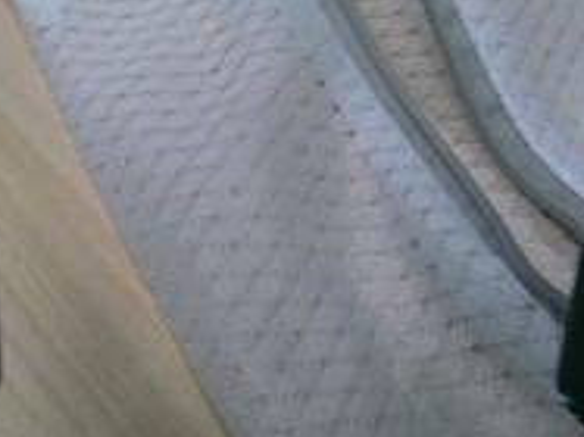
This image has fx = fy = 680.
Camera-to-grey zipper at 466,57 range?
about 150 mm
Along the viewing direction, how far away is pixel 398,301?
about 131 mm
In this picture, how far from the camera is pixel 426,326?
about 128 mm
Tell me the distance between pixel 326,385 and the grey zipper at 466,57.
about 76 mm
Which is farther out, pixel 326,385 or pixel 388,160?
pixel 388,160
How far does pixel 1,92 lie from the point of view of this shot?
about 152 mm
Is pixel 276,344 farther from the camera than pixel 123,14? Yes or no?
no
